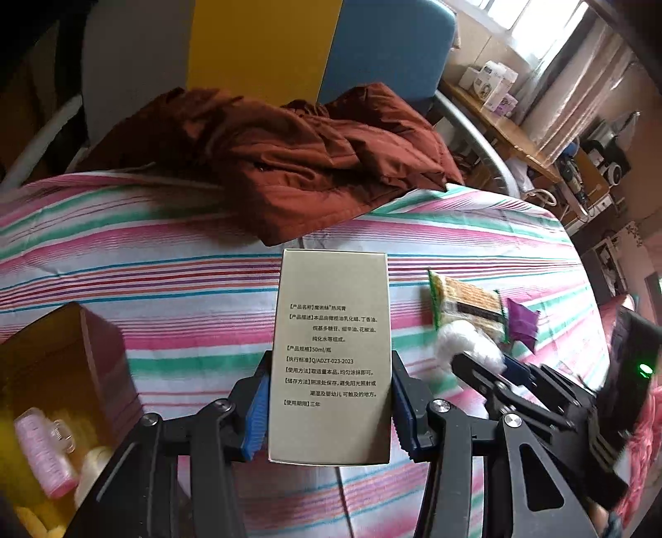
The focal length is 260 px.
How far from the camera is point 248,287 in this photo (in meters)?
0.185

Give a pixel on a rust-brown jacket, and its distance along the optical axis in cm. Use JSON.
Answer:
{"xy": [290, 157], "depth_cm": 18.5}

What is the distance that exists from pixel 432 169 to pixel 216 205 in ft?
0.762

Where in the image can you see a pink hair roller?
(46, 451)

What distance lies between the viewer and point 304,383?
0.098 meters

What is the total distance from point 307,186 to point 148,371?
7.55 inches

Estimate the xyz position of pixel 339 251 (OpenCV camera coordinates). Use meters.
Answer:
(0.005, -0.019, 0.122)

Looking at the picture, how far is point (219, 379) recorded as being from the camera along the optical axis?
15.3cm

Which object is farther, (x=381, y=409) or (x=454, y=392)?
(x=454, y=392)

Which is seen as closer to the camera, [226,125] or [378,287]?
[378,287]

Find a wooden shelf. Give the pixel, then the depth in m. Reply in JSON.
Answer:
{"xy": [509, 128], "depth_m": 0.682}

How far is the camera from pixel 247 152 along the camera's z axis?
167 mm

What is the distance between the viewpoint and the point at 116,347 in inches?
5.30

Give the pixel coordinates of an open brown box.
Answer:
[62, 373]

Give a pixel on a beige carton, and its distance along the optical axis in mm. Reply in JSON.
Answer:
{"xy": [331, 356], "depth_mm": 103}

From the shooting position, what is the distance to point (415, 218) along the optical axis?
27.0 centimetres

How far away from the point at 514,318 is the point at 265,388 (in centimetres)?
27.5

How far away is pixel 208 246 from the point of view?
0.620ft

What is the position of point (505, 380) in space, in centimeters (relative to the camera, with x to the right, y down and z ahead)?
(12.0, 6.2, 13.5)

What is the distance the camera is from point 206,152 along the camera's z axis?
0.534ft

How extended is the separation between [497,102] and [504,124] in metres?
0.128
